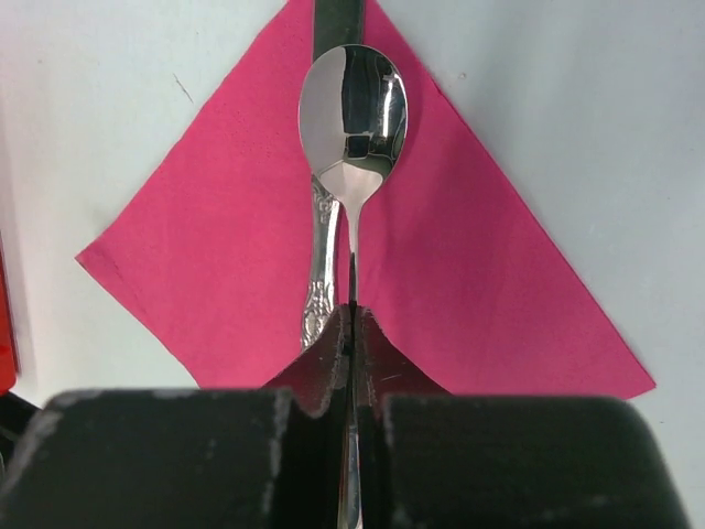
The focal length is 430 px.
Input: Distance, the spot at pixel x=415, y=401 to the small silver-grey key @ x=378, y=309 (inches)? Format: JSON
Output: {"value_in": null}
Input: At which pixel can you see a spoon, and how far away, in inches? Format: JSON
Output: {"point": [353, 110], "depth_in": 5.4}
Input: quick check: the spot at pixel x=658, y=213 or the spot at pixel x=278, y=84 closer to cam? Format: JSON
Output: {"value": "spot at pixel x=658, y=213"}
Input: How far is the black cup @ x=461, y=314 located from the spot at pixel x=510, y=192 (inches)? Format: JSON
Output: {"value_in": null}
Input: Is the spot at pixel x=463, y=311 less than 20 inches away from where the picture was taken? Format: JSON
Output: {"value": true}
